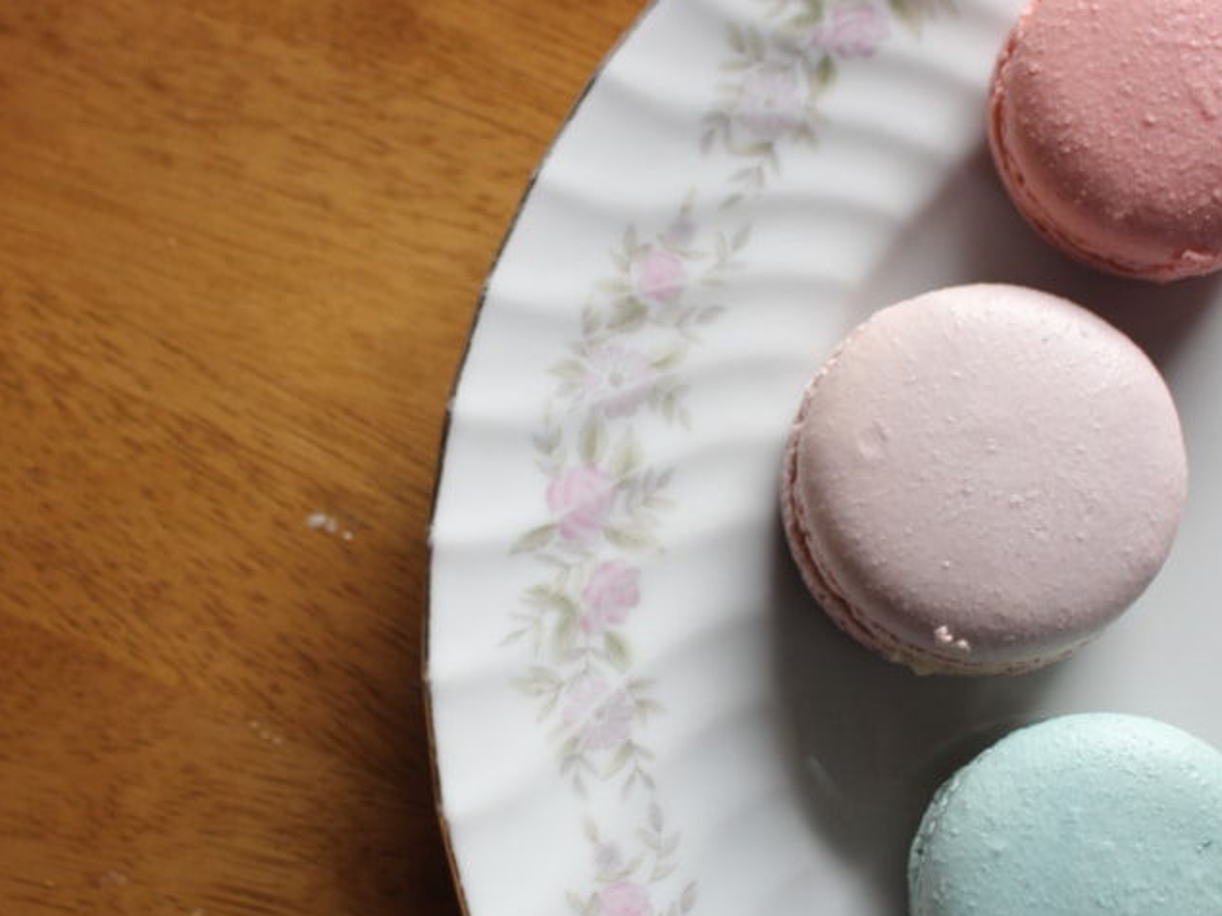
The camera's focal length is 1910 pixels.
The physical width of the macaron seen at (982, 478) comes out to 0.045 m.
